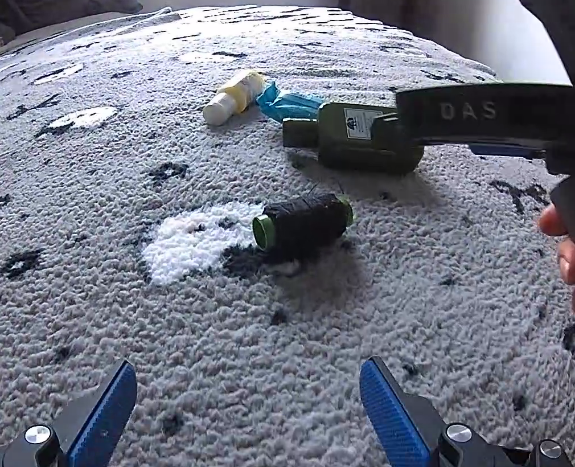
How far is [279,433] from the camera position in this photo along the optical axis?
0.379ft

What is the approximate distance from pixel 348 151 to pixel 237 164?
0.081 meters

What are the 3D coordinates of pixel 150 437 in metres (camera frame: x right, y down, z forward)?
(-0.050, 0.076, 0.108)

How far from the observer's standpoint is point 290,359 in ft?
0.467

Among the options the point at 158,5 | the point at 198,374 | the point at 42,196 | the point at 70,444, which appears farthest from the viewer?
the point at 158,5

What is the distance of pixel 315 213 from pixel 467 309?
9.8cm

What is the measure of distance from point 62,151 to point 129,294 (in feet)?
0.648

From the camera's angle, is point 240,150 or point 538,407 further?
point 240,150

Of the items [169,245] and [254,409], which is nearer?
[254,409]

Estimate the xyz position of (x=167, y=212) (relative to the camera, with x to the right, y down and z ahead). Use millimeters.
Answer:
(-74, -14, 209)

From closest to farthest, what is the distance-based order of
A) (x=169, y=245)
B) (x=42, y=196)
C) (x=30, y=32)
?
(x=169, y=245) → (x=42, y=196) → (x=30, y=32)

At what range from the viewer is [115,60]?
0.463 meters

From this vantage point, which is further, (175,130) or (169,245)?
(175,130)

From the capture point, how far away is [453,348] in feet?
0.490

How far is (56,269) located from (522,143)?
0.225 meters

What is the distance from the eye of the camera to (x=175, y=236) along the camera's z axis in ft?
0.628

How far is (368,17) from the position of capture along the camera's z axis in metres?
1.426

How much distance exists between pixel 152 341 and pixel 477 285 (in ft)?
0.583

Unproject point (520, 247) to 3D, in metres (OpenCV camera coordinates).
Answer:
(0.167, 0.005, 0.211)

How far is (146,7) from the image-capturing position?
48.28 inches

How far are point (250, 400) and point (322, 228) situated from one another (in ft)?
0.323

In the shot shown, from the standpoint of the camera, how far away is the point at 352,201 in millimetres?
230

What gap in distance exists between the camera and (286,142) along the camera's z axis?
0.848ft
